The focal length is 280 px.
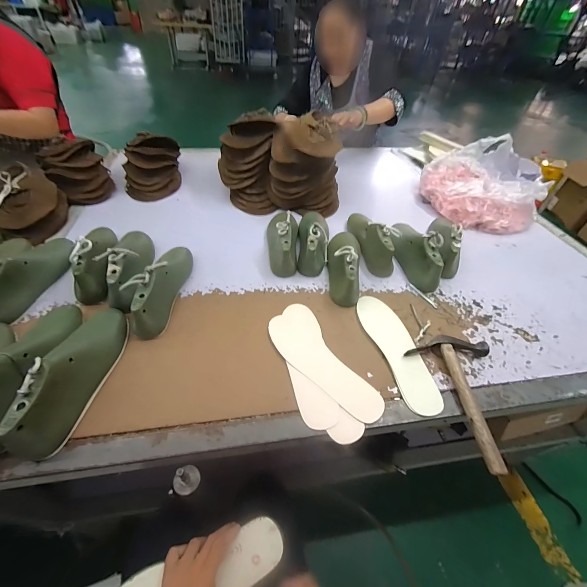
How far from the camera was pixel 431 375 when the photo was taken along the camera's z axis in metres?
0.512

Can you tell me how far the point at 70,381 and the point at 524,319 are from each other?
0.869 m

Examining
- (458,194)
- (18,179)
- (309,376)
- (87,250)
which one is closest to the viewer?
(309,376)

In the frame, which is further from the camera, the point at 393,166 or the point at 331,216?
the point at 393,166

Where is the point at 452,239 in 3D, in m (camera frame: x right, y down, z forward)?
(0.385, -0.129, 0.692)

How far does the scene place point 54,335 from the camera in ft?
1.547

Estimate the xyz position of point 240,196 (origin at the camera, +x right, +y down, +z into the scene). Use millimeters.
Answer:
(-165, -300, 866)

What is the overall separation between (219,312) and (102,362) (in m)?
0.233

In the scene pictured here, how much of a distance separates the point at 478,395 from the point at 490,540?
79.6cm

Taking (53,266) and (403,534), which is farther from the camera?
(403,534)

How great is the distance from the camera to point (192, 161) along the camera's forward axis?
0.973 m

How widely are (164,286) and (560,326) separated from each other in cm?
84.3

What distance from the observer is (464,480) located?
1.005 metres

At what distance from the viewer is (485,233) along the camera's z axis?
860mm

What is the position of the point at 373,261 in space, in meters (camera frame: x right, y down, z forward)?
(0.198, -0.079, 0.706)

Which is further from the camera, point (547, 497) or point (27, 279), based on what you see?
point (547, 497)

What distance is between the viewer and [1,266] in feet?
1.621

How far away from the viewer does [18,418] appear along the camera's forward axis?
0.337 meters

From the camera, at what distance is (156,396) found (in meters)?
0.520

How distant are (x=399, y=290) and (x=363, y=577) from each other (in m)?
0.865

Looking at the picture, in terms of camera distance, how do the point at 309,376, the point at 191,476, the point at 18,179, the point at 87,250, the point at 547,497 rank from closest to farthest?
the point at 191,476 → the point at 309,376 → the point at 87,250 → the point at 18,179 → the point at 547,497

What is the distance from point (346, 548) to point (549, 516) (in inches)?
29.19

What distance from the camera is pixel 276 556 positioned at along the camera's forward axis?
40.6 centimetres
